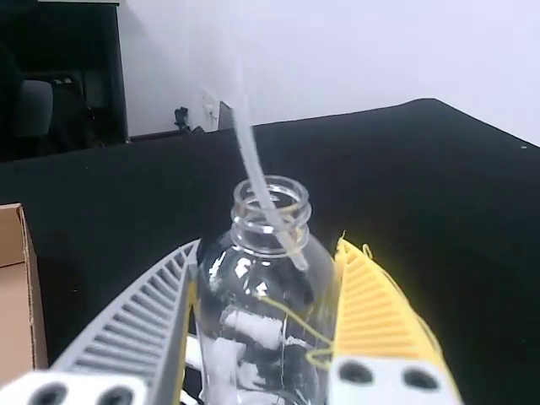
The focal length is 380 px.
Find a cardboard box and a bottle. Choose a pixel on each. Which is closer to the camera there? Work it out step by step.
Cardboard box: pixel (23, 348), depth ≈ 25.0 cm
Bottle: pixel (251, 286), depth ≈ 10.9 cm
Depths: 10.9 < 25.0
Answer: bottle
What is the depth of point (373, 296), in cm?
10.2
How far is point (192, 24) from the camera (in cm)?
136.1
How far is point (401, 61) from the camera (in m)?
0.783
